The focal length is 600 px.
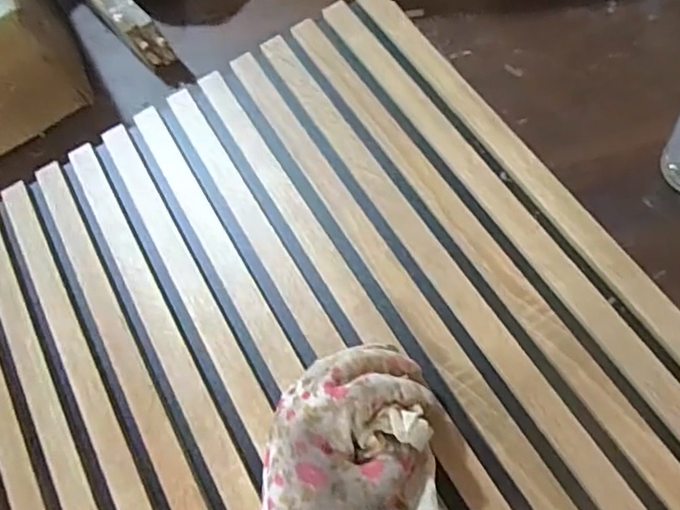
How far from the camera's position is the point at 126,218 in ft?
1.575

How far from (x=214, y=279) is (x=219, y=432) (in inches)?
4.32

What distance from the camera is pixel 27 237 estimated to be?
49.0 centimetres

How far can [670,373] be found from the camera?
0.343 meters

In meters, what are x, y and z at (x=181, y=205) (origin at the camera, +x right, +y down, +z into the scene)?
(-0.120, -0.037, 0.475)

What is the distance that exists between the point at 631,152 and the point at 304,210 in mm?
300

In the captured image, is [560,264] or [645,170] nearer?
[560,264]

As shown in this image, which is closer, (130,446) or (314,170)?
(130,446)

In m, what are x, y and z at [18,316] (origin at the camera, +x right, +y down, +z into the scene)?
(-0.232, 0.046, 0.455)

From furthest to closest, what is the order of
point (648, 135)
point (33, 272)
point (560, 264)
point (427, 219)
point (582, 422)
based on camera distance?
point (648, 135)
point (33, 272)
point (427, 219)
point (560, 264)
point (582, 422)

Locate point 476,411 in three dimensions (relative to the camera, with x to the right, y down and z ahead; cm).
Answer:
(8.4, 9.6, 35.9)

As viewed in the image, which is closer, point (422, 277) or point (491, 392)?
point (491, 392)

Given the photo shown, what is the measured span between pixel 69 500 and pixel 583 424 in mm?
323

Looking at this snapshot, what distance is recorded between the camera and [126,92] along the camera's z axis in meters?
0.689

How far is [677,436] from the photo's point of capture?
1.073ft

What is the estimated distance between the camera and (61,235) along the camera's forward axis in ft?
1.589

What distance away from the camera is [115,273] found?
0.459 meters

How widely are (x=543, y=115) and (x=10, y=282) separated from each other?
0.474 metres

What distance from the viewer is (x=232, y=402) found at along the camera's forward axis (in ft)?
1.302

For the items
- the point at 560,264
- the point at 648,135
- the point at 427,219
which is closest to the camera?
the point at 560,264

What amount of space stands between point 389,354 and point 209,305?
5.71 inches

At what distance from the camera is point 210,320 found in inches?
16.69

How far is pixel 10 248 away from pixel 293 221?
0.223 meters
